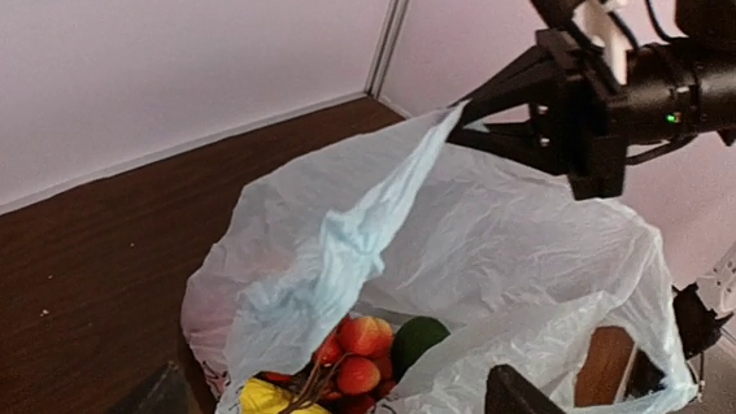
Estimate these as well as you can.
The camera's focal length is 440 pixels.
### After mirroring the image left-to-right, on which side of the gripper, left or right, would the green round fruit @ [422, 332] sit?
Left.

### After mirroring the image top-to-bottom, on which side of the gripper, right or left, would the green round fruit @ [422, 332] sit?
Right.

